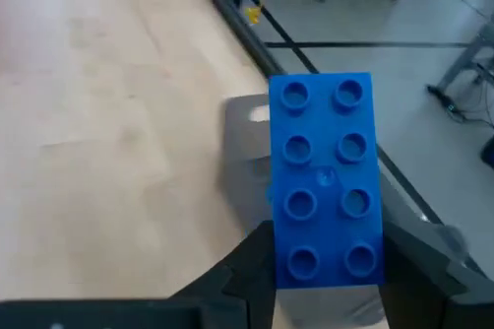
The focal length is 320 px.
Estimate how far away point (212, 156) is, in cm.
31.6
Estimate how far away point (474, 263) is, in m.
1.50
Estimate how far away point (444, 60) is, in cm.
284.5
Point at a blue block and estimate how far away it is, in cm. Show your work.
Location: (324, 161)
Edges: (320, 75), (330, 286)
Size in the image = sqrt((330 - 320)^2 + (286 - 75)^2) = 211 px
Actual size ≈ 6.3 cm
Depth = focal length * actual size / size in the image = 320 * 6.3 / 211 = 9.6 cm
